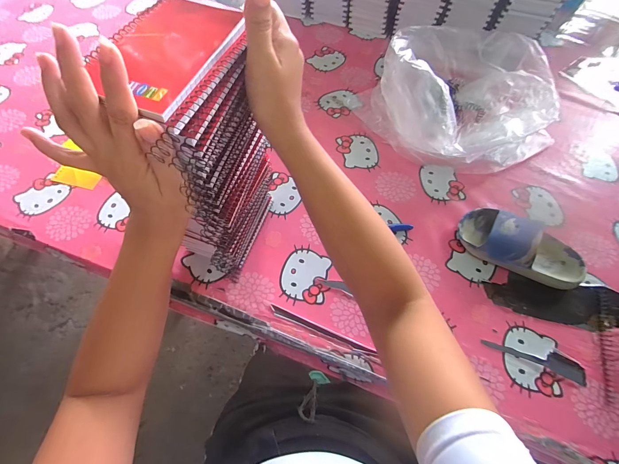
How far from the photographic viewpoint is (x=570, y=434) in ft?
1.189

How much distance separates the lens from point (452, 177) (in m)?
0.536

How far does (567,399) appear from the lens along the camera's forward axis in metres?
0.378

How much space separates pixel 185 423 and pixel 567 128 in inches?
53.68

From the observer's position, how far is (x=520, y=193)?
0.524 meters

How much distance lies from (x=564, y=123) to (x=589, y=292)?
0.350 m

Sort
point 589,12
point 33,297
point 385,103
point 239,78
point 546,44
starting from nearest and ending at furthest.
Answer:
1. point 239,78
2. point 385,103
3. point 546,44
4. point 589,12
5. point 33,297

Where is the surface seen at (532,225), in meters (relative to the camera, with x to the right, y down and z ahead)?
(0.311, -0.010, 0.421)

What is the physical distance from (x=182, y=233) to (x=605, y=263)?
605 mm

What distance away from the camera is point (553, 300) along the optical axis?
1.447 feet

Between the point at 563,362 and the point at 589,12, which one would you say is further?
the point at 589,12

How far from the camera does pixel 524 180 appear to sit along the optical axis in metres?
0.545

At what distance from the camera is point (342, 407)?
20.87 inches

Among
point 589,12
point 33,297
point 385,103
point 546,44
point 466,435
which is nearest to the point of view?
point 466,435

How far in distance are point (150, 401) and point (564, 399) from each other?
1.180 metres

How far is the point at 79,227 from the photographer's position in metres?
0.476

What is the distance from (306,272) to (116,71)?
1.078 feet

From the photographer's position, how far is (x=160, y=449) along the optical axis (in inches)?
39.54

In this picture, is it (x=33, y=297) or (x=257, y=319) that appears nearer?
(x=257, y=319)

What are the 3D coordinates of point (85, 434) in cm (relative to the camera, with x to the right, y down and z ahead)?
(-19.2, 17.3, 25.9)

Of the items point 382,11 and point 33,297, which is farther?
point 33,297

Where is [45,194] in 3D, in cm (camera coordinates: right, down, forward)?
(-44.2, -6.3, 50.6)

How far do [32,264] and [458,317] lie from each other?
171.8 cm
